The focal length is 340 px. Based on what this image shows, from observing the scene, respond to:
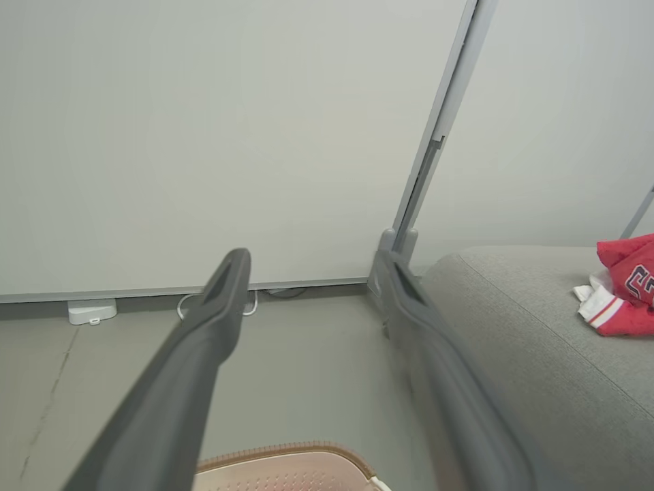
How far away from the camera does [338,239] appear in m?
0.871

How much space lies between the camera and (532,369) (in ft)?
1.484

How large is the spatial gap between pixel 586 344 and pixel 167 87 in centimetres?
74.9

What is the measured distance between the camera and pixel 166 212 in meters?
0.675

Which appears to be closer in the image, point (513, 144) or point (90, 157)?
point (90, 157)

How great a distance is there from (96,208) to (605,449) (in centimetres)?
84.8

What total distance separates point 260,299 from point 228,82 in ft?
1.809

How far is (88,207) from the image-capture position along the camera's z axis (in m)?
0.615

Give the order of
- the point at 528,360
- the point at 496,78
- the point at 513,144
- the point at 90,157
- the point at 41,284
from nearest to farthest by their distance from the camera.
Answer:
the point at 528,360 → the point at 90,157 → the point at 41,284 → the point at 496,78 → the point at 513,144

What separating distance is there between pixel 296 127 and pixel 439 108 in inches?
14.10

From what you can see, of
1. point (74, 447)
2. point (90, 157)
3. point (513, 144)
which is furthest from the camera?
point (513, 144)

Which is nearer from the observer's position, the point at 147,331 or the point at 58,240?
the point at 58,240

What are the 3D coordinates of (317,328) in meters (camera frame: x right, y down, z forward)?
(-0.022, 0.214, 0.868)

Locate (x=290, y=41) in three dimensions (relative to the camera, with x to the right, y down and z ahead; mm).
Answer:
(-66, -374, 596)

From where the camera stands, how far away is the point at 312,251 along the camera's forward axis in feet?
2.829

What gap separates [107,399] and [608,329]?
2.600 feet

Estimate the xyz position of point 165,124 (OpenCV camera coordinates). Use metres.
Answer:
(-0.292, -0.220, 0.593)

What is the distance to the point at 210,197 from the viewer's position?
69.1 cm

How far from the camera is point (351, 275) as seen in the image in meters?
0.957

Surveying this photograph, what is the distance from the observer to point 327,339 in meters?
0.844

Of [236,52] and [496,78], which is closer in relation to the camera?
[236,52]

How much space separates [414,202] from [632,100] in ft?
2.590

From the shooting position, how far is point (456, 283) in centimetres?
59.9
